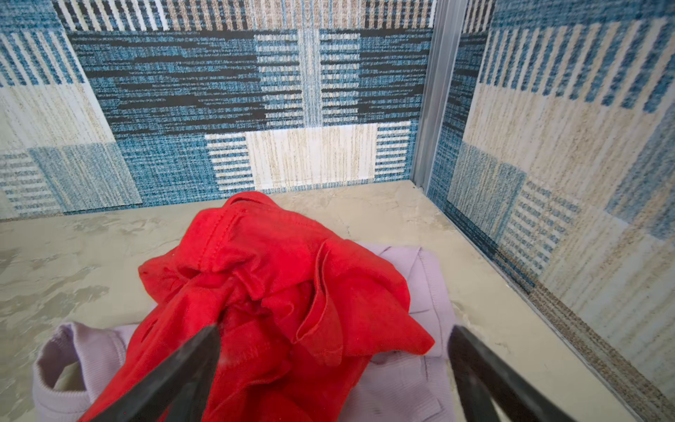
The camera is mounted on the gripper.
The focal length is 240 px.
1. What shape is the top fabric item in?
An irregular, crumpled heap
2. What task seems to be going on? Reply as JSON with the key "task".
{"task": "handling or sorting clothes or cloths"}
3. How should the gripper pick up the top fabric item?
Pinch a raised fold and lift
4. How far is the bright red cloth at (274, 274) away from point (96, 243), in inches? Number only.
14.1
